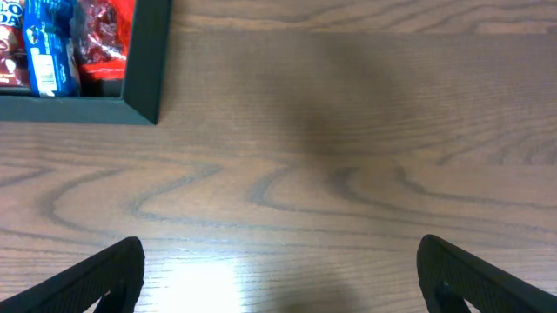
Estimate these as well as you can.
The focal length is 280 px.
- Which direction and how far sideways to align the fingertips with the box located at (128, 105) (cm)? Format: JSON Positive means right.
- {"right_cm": -14}
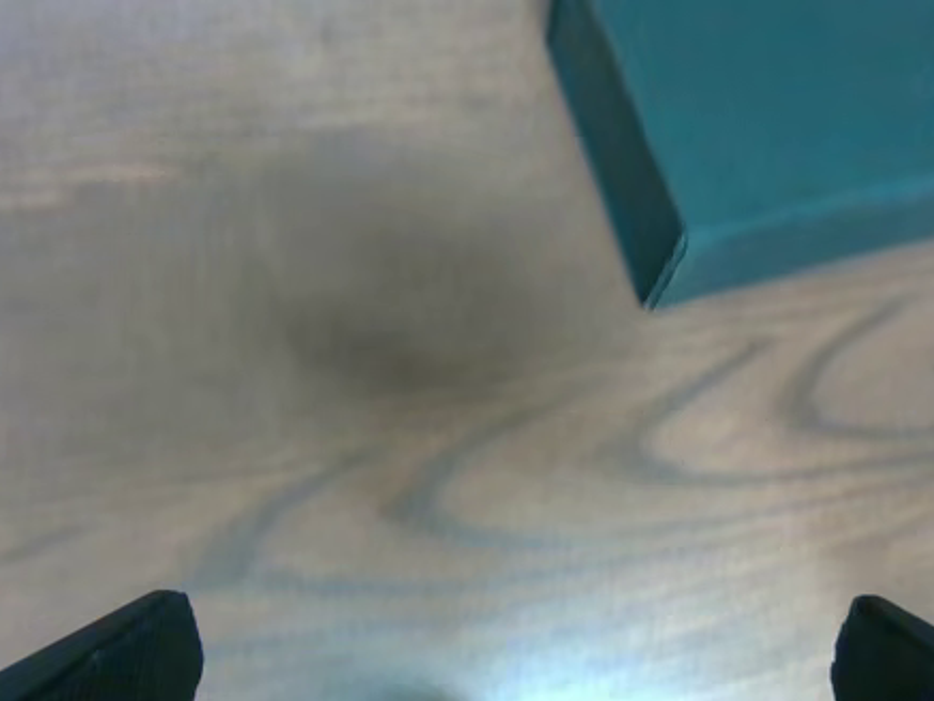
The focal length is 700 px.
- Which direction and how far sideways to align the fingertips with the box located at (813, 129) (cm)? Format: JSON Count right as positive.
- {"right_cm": 14}
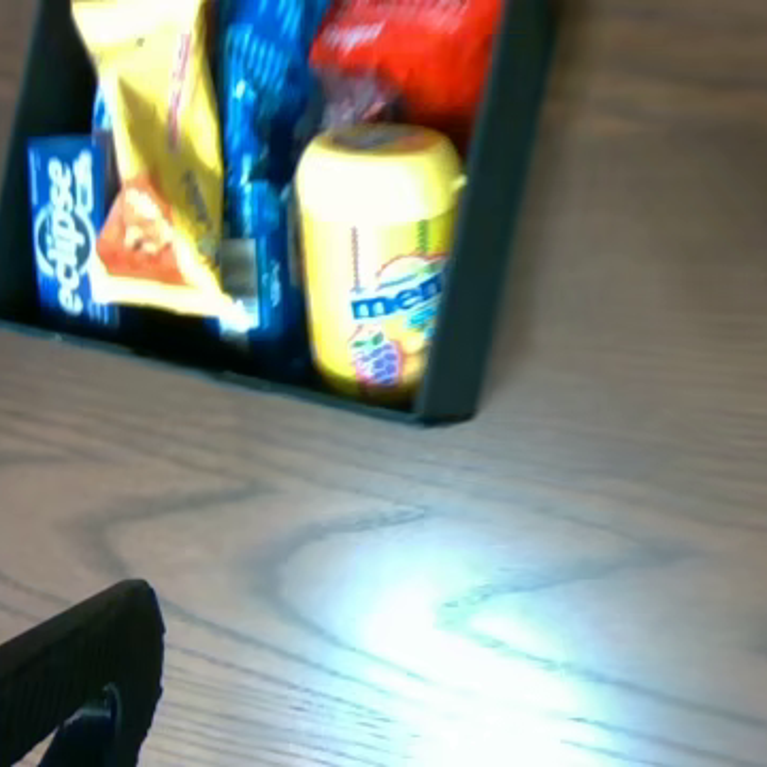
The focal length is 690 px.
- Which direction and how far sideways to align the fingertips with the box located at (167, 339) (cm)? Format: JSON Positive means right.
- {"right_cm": -14}
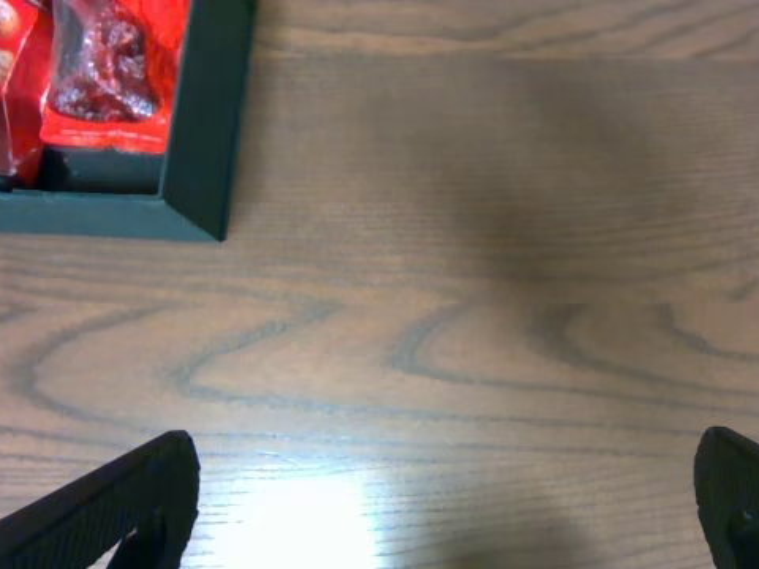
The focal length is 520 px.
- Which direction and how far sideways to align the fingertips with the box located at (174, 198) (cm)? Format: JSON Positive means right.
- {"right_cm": -14}
